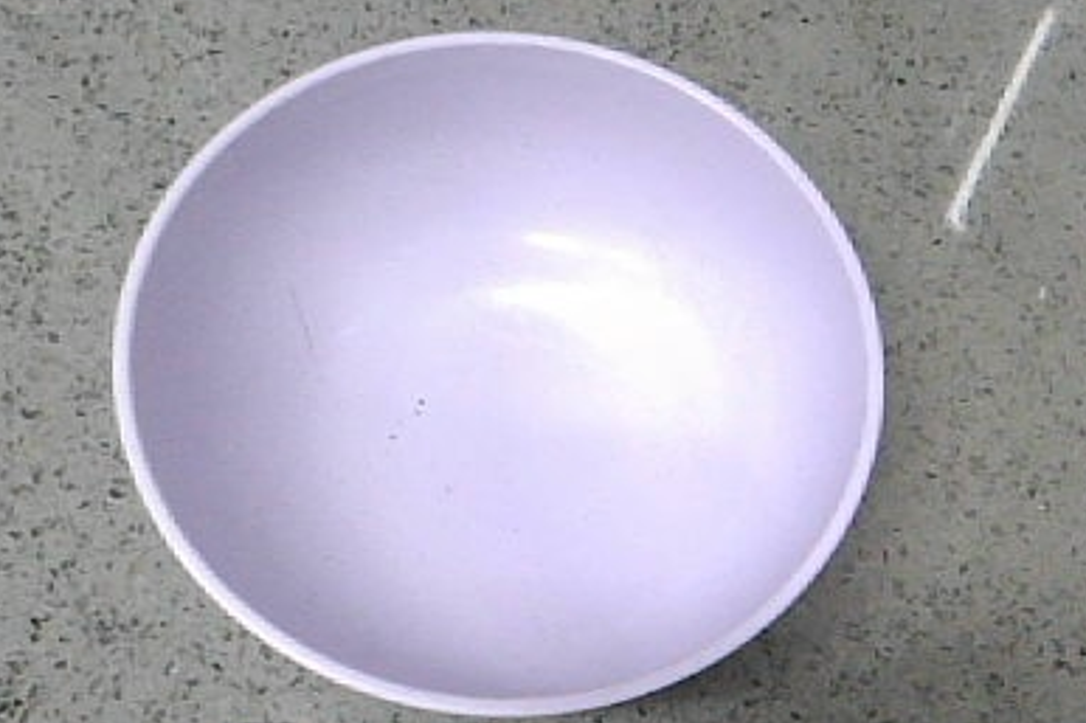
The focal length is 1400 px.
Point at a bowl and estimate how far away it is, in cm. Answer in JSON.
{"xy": [496, 386], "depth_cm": 29.4}
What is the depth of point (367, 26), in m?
0.34
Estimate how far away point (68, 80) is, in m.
0.32
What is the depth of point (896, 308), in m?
0.33
